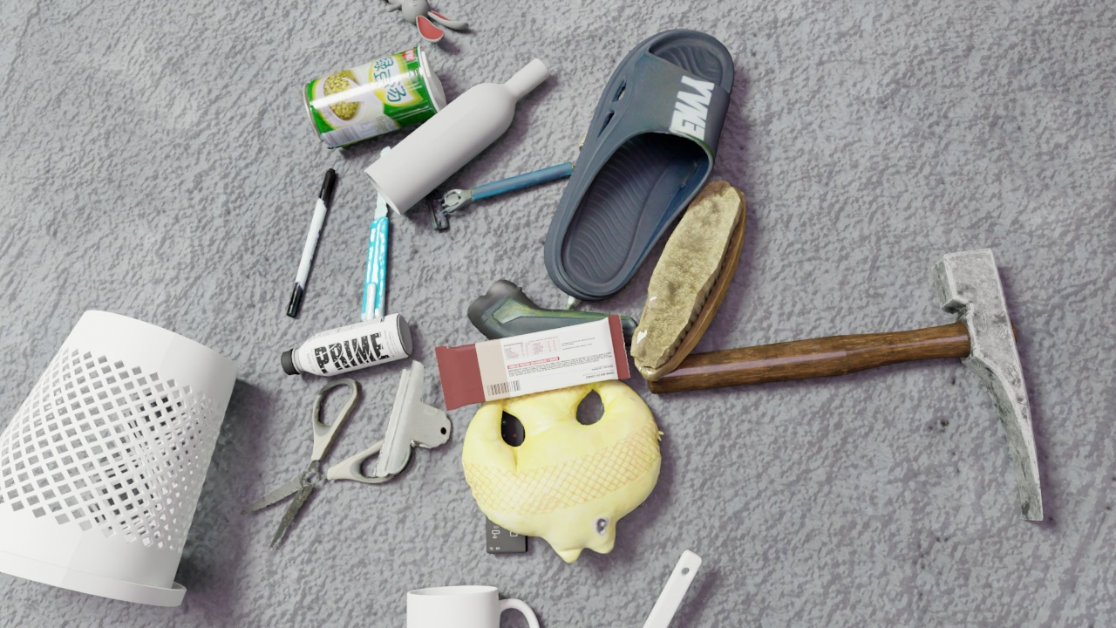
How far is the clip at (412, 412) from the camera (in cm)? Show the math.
Edges: (415, 361), (382, 476)
Real span across the line of sight ≈ 10.6 cm
Apparent span = √((415 - 382)² + (476 - 361)²) = 120 px
Focal length ≈ 800 px
Distance = focal length · real span / apparent span = 800 · 10.6 / 120 = 70.7 cm
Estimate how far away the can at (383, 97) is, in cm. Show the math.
Edges: (310, 120), (438, 77)
Real span across the line of sight ≈ 13.0 cm
Apparent span = √((438 - 310)² + (120 - 77)²) = 135 px
Distance = focal length · real span / apparent span = 800 · 13.0 / 135 = 77.0 cm
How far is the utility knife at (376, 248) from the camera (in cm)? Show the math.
Edges: (383, 196), (372, 319)
Real span across the line of sight ≈ 11.8 cm
Apparent span = √((383 - 372)² + (319 - 196)²) = 123 px
Distance = focal length · real span / apparent span = 800 · 11.8 / 123 = 76.7 cm
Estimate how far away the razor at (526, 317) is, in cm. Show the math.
Edges: (467, 315), (635, 321)
Real span across the line of sight ≈ 14.8 cm
Apparent span = √((635 - 467)² + (321 - 315)²) = 168 px
Distance = focal length · real span / apparent span = 800 · 14.8 / 168 = 70.5 cm
